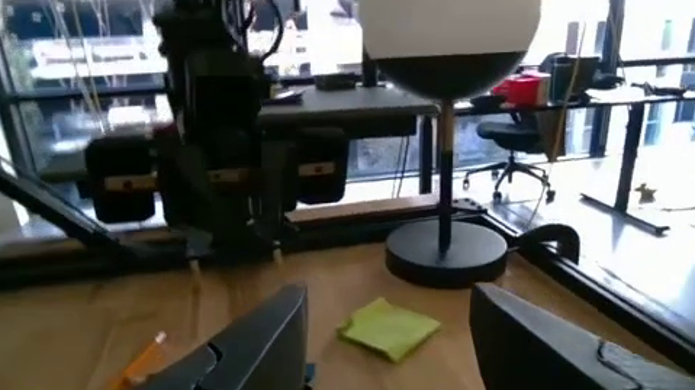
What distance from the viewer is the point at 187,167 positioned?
32.5 centimetres

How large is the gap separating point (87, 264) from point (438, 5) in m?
0.525

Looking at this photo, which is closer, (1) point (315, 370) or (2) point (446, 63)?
(1) point (315, 370)

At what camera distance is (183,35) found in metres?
0.374

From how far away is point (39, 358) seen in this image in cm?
43.9

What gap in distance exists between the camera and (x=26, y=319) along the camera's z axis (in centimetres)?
51.0

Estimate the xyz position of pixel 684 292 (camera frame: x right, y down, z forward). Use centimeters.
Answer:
(156.2, 45.1, 212.7)

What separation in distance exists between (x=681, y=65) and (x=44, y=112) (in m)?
5.138

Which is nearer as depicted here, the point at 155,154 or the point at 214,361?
the point at 214,361

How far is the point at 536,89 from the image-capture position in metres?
2.439

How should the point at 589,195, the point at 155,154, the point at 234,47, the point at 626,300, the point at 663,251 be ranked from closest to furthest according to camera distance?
1. the point at 155,154
2. the point at 234,47
3. the point at 626,300
4. the point at 663,251
5. the point at 589,195

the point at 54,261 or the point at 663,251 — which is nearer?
the point at 54,261

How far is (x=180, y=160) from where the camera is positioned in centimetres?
32.6

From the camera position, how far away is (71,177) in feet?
2.814

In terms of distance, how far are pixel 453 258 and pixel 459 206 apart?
0.664 ft

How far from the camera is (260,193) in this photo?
1.106ft

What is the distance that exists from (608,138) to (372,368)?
4.231 metres

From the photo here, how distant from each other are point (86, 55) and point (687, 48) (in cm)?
483.6

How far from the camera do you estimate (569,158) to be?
3.930 meters

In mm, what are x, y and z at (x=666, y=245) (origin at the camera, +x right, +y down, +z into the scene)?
(1812, 289, 2620)

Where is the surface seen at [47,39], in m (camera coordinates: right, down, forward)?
(-1.982, -1.022, 3.157)

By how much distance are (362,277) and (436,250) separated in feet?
0.324

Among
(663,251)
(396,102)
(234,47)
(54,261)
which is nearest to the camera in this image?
(234,47)
